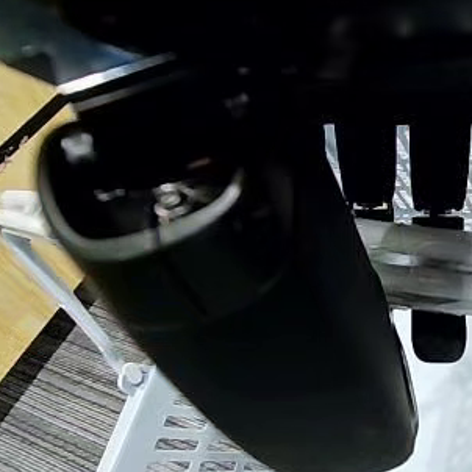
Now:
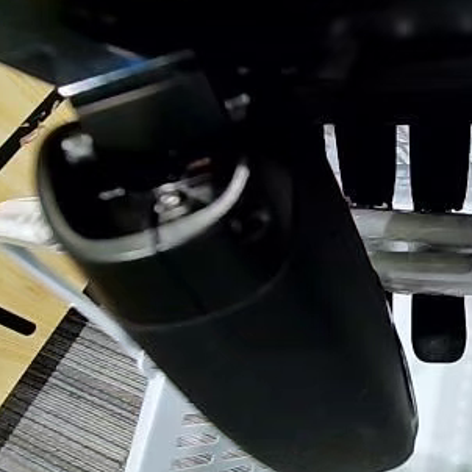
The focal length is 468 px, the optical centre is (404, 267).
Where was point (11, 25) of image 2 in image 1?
on the gripper
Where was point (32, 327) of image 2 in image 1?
out of view
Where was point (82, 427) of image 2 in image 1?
out of view
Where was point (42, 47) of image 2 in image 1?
on the gripper
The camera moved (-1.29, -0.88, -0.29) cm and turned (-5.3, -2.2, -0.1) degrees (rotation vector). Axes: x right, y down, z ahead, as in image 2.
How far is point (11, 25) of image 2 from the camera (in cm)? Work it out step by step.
In image 1: it moves with the camera, so can't triangulate
Estimated depth ≈ 5.1 cm
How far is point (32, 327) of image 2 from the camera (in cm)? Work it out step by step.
In image 1: out of view, so can't triangulate
Estimated depth ≈ 57.5 cm
